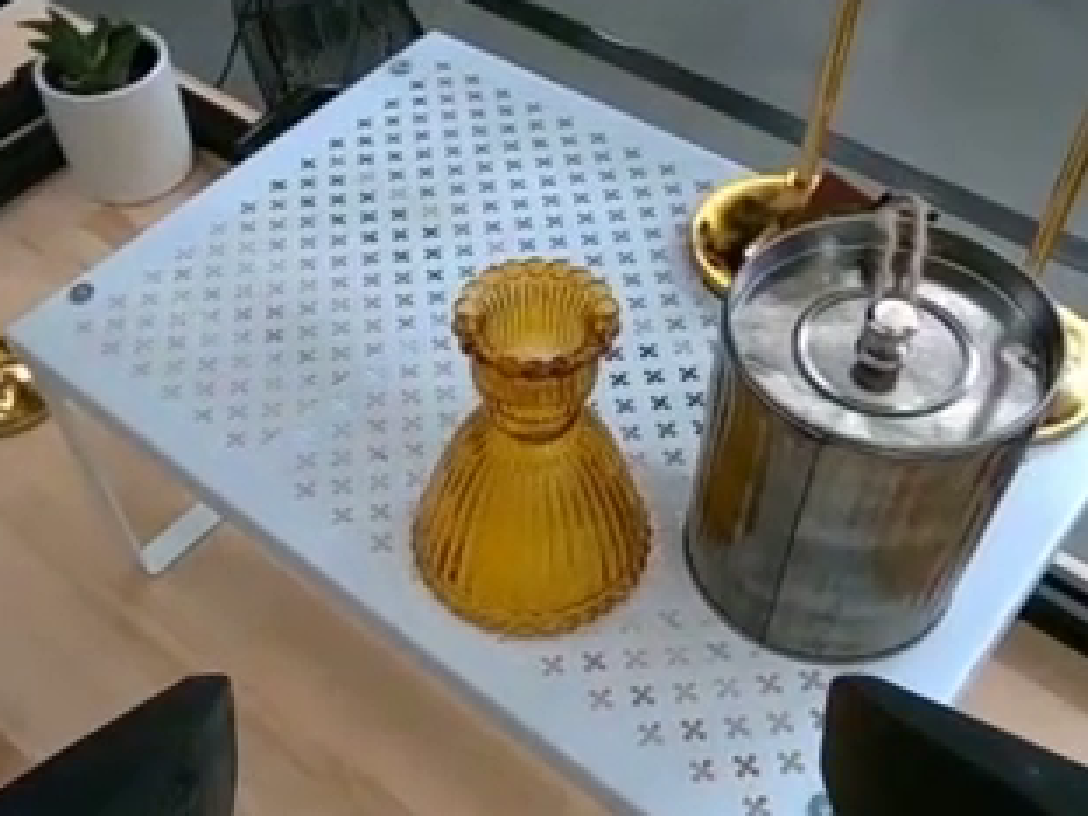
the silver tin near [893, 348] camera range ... 25.7 centimetres.
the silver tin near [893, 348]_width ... 7.3 centimetres.
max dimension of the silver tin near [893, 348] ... 11.2 centimetres.
